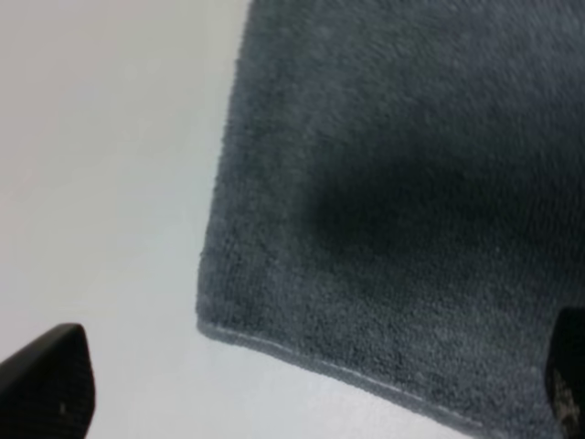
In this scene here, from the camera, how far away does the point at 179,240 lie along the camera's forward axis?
0.208 m

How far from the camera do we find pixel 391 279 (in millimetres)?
174

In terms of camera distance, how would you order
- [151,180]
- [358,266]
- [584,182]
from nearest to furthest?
[584,182] → [358,266] → [151,180]

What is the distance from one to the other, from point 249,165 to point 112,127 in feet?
0.203

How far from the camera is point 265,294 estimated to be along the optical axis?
19.1 centimetres

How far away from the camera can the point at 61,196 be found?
0.228 meters

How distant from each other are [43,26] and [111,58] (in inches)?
1.45

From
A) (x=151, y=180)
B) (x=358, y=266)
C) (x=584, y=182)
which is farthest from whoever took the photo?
(x=151, y=180)

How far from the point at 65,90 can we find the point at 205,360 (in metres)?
0.120

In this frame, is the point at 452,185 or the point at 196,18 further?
the point at 196,18

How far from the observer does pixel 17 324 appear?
243mm

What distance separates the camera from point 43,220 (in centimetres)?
23.3

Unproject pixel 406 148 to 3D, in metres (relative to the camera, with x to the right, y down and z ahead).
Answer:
(0.035, -0.021, 0.170)

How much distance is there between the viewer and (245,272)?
0.193 m

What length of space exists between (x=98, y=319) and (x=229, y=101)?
10.4 cm

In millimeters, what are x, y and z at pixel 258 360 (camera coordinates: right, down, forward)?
(-12, 51, 199)

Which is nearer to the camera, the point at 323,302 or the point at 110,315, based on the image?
the point at 323,302

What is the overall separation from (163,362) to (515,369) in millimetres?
126

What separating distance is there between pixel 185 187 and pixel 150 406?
8.7cm

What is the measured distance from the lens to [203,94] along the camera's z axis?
0.651 feet

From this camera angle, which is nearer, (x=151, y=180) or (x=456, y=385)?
(x=456, y=385)

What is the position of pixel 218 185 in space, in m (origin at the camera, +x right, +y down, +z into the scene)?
(-0.026, -0.011, 0.198)

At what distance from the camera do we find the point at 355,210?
0.582 feet
